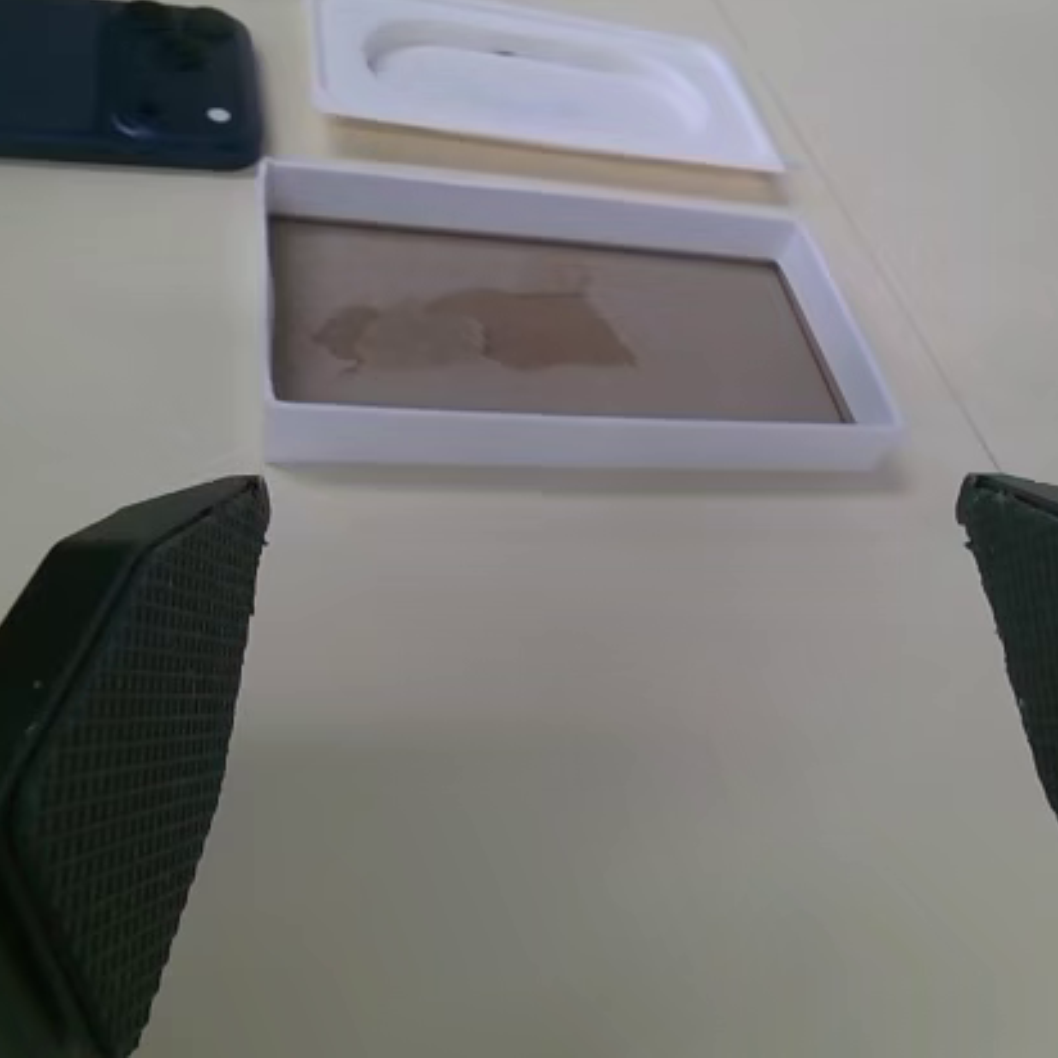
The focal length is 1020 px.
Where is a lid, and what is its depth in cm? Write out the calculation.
Location: (419, 57)
Edges: (315, 42), (754, 110)
Size in pixels = √((754 − 315)² + (110 − 42)²) = 444 px
Actual size ≈ 16.1 cm
Distance = focal length × actual size ÷ size in pixels = 1020 × 16.1 ÷ 444 = 37.0 cm
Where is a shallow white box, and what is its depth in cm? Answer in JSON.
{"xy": [363, 196], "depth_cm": 29.0}
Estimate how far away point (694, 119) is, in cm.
36.8
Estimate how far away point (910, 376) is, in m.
0.302
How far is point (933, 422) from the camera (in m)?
0.289
